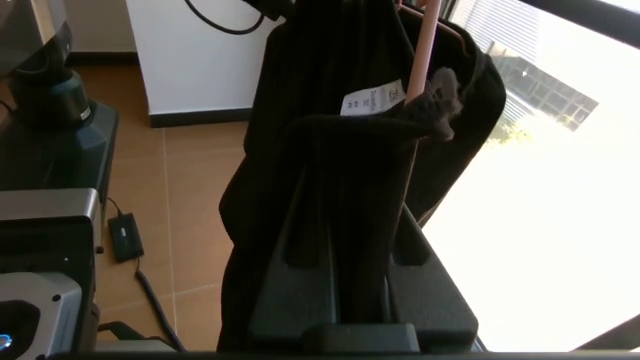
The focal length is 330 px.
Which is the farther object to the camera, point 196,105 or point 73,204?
point 196,105

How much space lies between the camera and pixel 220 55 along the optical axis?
174.4cm

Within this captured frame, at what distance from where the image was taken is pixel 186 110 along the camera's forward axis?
187.4 centimetres

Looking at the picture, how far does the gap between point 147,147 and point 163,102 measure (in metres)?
0.28

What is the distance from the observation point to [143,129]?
5.921 feet

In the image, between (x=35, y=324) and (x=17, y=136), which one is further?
(x=17, y=136)

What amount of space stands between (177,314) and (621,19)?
1.34 metres

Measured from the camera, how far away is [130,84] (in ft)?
6.90

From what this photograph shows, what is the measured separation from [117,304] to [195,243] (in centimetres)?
34.1

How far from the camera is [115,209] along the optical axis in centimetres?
138.8

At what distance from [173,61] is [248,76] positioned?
403 mm

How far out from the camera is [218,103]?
75.34 inches

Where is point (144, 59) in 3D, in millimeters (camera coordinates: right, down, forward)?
(-889, -616, 1626)

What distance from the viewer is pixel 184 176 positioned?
1.60 meters

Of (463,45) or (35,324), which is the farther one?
(463,45)

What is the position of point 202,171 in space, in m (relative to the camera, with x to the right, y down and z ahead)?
(-0.597, -0.047, 1.645)

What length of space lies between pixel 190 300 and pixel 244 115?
1.15m

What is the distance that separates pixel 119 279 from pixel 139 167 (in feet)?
2.01

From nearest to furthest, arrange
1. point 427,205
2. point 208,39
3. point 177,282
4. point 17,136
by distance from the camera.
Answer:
point 17,136 < point 427,205 < point 177,282 < point 208,39

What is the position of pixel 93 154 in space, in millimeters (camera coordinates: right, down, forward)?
(-336, -39, 475)

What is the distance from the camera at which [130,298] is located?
114.7 centimetres

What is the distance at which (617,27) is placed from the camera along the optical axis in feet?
1.45

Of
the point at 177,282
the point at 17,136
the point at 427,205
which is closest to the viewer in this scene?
the point at 17,136
